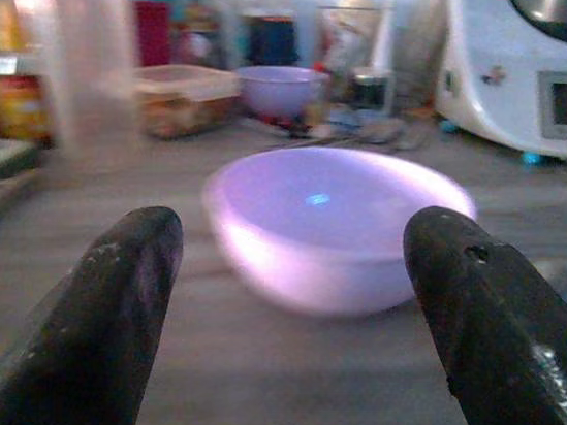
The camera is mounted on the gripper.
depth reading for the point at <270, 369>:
20 centimeters
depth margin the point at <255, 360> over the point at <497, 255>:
13 centimeters
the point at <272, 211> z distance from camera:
26 centimeters
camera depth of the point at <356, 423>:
18 centimeters
